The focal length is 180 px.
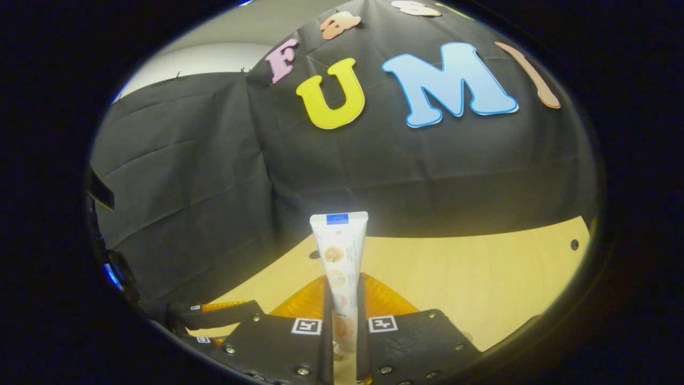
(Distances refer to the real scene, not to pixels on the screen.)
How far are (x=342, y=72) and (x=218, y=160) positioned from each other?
803 millimetres

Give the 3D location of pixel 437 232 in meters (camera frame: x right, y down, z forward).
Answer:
(0.306, 0.127, 0.485)

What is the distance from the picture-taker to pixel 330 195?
2.330 ft

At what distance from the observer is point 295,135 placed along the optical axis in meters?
0.734

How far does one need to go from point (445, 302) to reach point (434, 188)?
35.7 centimetres

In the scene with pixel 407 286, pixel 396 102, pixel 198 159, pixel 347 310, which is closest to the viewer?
pixel 347 310

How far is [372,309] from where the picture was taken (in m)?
0.079

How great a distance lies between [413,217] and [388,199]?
0.366ft

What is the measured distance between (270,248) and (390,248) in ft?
2.438

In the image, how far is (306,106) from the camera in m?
0.654

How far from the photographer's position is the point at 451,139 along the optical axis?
1.245 ft

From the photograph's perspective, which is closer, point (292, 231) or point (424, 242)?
point (424, 242)

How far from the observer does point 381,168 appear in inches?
21.56

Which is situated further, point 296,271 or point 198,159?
point 198,159

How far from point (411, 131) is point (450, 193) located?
23.9 cm

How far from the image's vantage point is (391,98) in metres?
0.448

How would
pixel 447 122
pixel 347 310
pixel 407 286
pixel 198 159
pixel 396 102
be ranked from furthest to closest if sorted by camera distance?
pixel 198 159
pixel 396 102
pixel 447 122
pixel 407 286
pixel 347 310

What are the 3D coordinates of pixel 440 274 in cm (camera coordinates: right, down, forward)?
(21.3, 19.0, 29.5)

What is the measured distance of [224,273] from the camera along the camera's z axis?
73.7cm

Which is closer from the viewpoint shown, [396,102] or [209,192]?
[396,102]

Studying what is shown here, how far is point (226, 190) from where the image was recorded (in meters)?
0.781

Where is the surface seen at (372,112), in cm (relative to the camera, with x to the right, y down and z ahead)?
(10.1, -32.4, 50.6)

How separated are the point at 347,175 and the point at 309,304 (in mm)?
577
